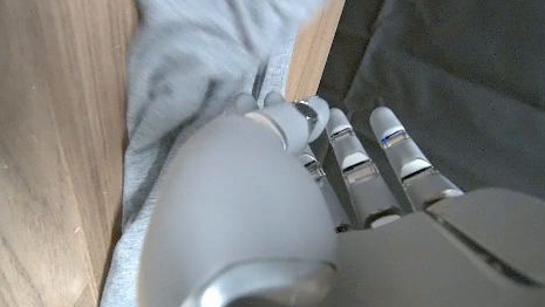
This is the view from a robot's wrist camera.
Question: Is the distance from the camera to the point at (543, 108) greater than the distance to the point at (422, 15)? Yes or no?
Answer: no

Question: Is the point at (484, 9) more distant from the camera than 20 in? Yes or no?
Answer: no

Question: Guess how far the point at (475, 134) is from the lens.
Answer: 12.5 in

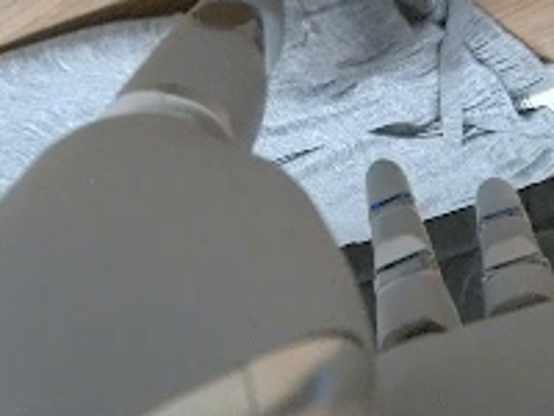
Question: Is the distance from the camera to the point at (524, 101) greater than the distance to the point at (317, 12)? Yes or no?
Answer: yes

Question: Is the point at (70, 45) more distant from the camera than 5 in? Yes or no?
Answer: yes

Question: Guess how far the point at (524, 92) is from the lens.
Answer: 11.5 in

